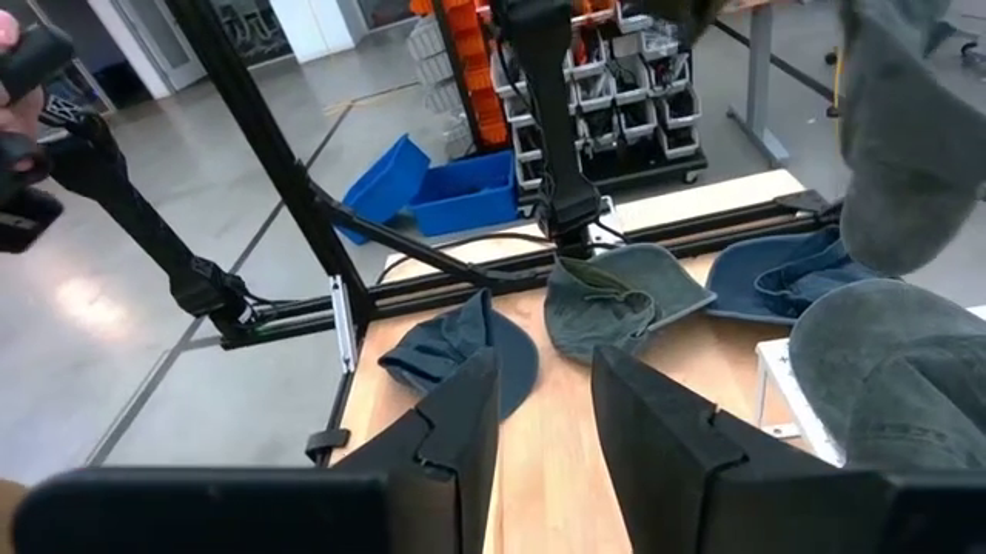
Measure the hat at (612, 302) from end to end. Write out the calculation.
Physical size ≈ 22.2 cm
Endpoints: (544, 315), (702, 287)
Size in pixels = sqrt((702 - 544)^2 + (315 - 287)^2) = 160 px
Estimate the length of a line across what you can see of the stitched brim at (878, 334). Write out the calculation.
Physical size ≈ 12.5 cm
Endpoints: (804, 390), (932, 294)
Size in pixels = sqrt((932 - 804)^2 + (390 - 294)^2) = 160 px
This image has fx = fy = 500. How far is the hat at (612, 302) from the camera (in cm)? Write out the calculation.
Depth = focal length * physical size / size in pixels = 500 * 22.2 / 160 = 69.4 cm
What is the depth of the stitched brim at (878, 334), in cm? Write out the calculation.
Depth = focal length * physical size / size in pixels = 500 * 12.5 / 160 = 39.1 cm
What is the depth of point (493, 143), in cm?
287.4
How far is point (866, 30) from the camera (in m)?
0.264
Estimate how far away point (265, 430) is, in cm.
187.8
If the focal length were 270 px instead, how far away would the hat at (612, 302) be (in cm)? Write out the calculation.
Depth = focal length * physical size / size in pixels = 270 * 22.2 / 160 = 37.5 cm
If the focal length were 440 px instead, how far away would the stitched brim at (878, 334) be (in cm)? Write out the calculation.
Depth = focal length * physical size / size in pixels = 440 * 12.5 / 160 = 34.4 cm
